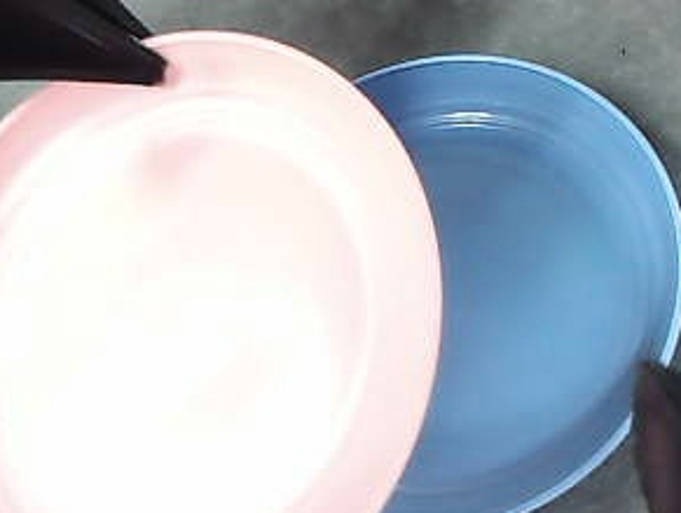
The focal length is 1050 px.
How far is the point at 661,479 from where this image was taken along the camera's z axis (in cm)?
11.6

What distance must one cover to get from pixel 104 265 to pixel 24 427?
0.061 meters

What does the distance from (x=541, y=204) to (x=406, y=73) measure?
8.4 centimetres

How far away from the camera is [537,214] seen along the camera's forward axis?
16.78 inches

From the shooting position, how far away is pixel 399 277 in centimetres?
33.9

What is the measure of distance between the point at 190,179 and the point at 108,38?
6.0 cm

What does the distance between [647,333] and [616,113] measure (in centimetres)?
8.5

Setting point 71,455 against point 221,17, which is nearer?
point 71,455

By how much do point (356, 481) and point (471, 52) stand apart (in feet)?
0.760

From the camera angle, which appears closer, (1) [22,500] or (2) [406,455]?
(2) [406,455]

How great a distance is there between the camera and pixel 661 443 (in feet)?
0.379

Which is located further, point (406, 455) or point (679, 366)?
point (679, 366)

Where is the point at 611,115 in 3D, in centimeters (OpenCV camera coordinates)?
(10.5, -5.5, 40.8)

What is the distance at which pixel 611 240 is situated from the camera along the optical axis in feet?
1.334

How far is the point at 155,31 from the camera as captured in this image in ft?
1.853

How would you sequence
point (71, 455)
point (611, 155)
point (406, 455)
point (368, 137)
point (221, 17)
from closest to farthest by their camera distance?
point (406, 455) < point (368, 137) < point (71, 455) < point (611, 155) < point (221, 17)

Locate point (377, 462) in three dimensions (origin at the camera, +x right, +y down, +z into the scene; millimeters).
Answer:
(11, 60, 321)

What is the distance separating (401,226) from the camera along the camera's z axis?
33.9 cm

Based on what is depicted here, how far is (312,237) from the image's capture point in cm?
36.3

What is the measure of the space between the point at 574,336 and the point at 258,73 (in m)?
0.153

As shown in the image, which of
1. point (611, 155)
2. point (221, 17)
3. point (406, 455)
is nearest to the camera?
point (406, 455)

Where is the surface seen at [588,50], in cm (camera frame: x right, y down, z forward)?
(10.9, -9.0, 45.9)

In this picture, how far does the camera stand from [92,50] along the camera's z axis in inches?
13.56
